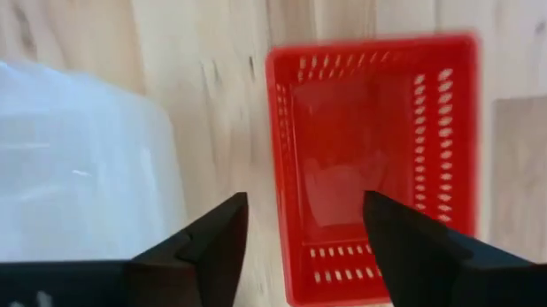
Operator: Let me check the distance from pixel <273, 180> to pixel <483, 117>.
[a] 17.1 cm [b] 31.4 cm [c] 57.6 cm
Robot: [a]
Operator: Tell me the distance from the viewpoint to pixel <483, 117>.
[a] 5.8 cm [b] 42.1 cm [c] 21.7 cm [d] 11.2 cm
Robot: [c]
Operator: I'd like the distance from the camera to pixel <534, 97>.
[a] 43.9 cm [b] 21.5 cm [c] 10.5 cm [d] 5.1 cm
Robot: [b]
Operator: what is distance of pixel <394, 159> to the camera
[a] 22.0 cm [b] 42.6 cm
Robot: [a]
Operator: Find the depth of pixel <409, 245>.
[a] 7.4 cm [b] 14.9 cm [c] 10.5 cm
Robot: [a]
